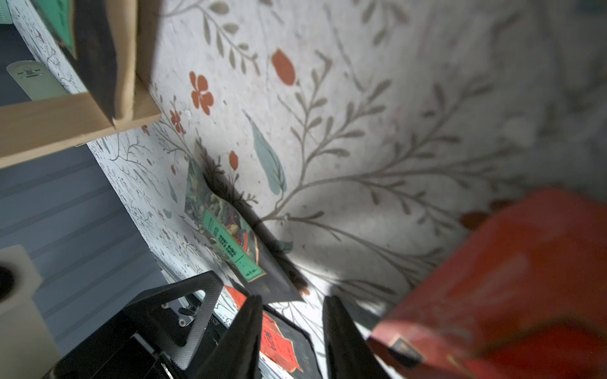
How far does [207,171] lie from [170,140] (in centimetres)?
3.8

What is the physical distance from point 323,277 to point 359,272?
0.070ft

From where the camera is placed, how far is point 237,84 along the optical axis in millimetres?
75

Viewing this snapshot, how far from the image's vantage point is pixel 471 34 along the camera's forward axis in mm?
36

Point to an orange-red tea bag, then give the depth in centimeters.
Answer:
[509, 278], 4.5 centimeters

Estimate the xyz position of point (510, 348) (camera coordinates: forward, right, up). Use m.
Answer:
(0.049, 0.050, -0.035)

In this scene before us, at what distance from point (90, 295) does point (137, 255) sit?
10.4 centimetres

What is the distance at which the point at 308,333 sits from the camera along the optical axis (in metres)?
0.131

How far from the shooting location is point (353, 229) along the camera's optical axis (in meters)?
0.070

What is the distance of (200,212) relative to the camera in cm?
12.9

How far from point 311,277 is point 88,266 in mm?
579

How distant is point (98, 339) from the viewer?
150 mm

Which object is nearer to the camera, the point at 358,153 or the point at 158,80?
the point at 358,153

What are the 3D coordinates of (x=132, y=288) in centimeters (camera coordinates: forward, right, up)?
(51.7, -39.4, -23.4)

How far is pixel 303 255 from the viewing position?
0.095m

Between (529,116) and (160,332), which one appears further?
(160,332)

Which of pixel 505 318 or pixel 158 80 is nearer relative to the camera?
pixel 505 318

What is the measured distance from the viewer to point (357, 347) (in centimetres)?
6.4
